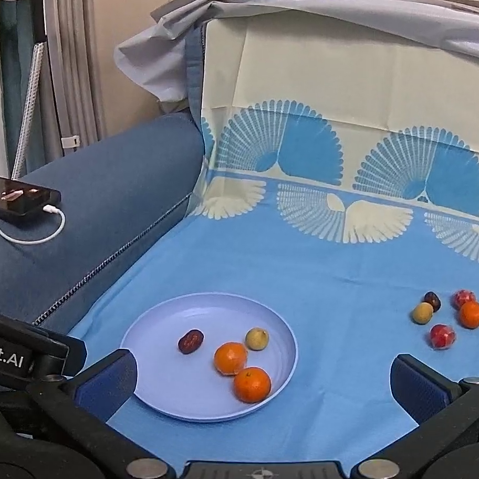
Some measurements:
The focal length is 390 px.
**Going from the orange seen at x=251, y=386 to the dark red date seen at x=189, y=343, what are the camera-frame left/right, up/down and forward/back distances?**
Left by 7.4 cm; up by 3.0 cm; forward by 6.4 cm

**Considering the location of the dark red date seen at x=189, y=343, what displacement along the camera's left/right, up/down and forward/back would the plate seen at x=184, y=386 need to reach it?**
Right by 0.0 cm; up by 4.0 cm; forward by 4.0 cm

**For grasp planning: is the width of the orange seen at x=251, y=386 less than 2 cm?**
No

